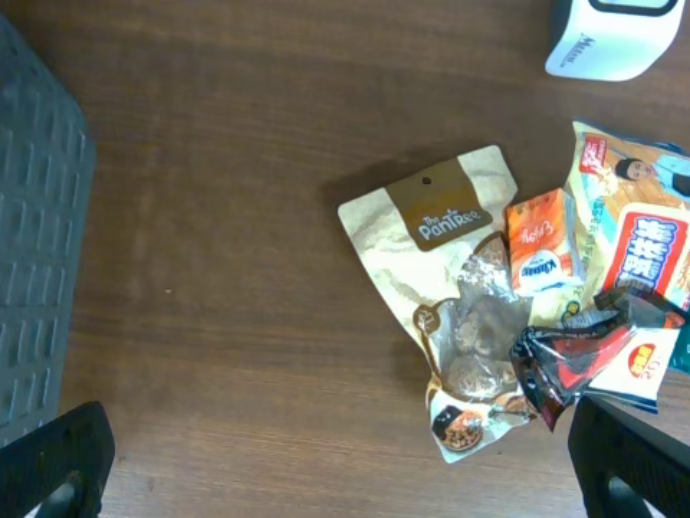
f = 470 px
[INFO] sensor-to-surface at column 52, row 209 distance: 13.1 inches
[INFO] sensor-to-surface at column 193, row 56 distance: 16.3 inches
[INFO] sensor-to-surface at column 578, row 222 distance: 14.8 inches
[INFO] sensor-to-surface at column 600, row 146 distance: 14.0 inches
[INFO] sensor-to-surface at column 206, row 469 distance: 14.9 inches
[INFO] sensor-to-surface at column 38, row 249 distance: 12.5 inches
